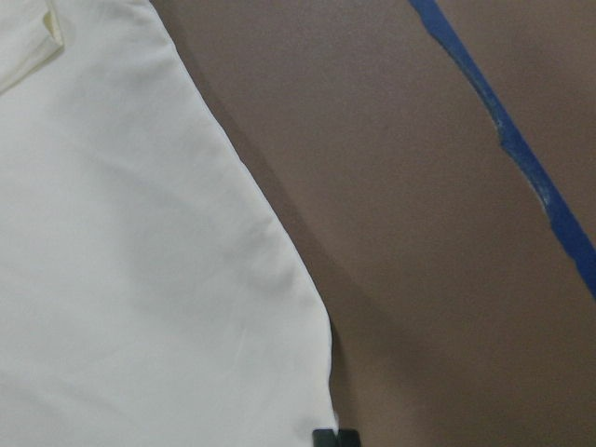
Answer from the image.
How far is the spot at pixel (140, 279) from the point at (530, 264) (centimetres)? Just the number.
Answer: 19.2
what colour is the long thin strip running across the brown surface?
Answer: the strip is blue.
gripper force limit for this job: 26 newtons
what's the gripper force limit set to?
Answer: 26 newtons
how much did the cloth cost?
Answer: i can't tell the cloth's price from a photo.
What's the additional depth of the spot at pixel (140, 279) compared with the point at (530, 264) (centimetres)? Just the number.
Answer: 5.0
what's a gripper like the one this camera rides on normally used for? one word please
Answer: grasping
